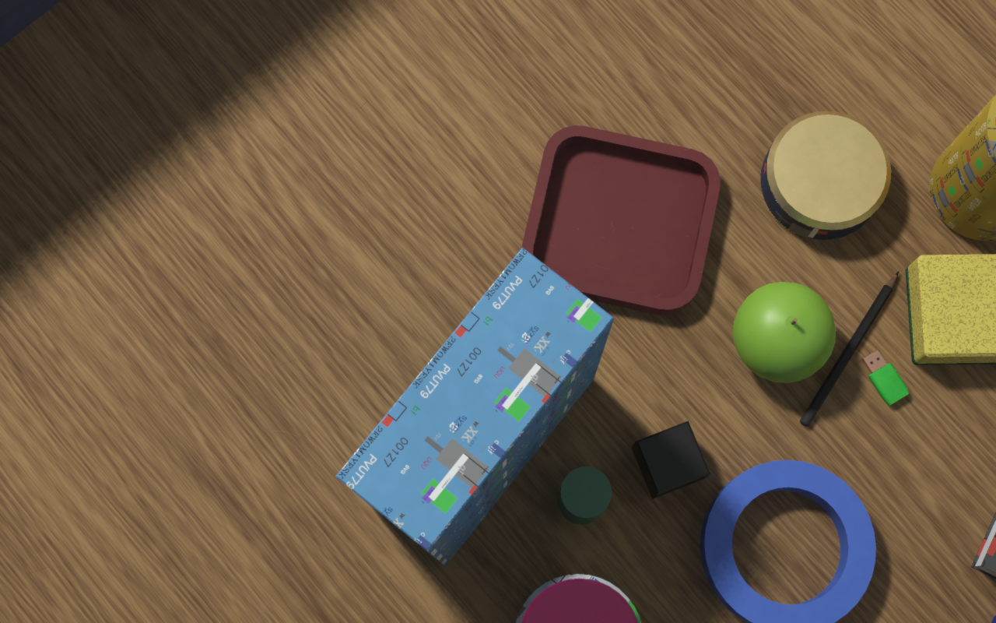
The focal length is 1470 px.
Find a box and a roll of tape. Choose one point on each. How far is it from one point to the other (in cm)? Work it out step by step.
Box: at (481, 407), depth ≈ 79.8 cm
Roll of tape: at (842, 516), depth ≈ 96.7 cm
Offset across the image ≈ 24.9 cm
Depth offset = 96.7 − 79.8 = 16.9 cm
Straight-line distance = √(offset across the image² + depth offset²) = √(24.9² + 16.9²) = 30.1 cm
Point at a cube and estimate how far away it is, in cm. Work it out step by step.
Pixel: (670, 459)
Opposite edges: (641, 471), (699, 448)
Span in pixels = √((699 − 641)² + (471 − 448)²) = 62 px
Real span ≈ 4.1 cm
Depth = focal length × real span / span in pixels = 1470 × 4.1 / 62 = 97.2 cm
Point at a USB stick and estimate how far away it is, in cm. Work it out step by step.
Pixel: (885, 378)
Opposite edges: (869, 354), (898, 399)
Span in pixels = √((898 − 869)² + (399 − 354)²) = 54 px
Real span ≈ 3.5 cm
Depth = focal length × real span / span in pixels = 1470 × 3.5 / 54 = 95.3 cm
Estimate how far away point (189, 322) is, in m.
1.023
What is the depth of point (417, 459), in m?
0.792
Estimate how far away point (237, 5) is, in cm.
107.1
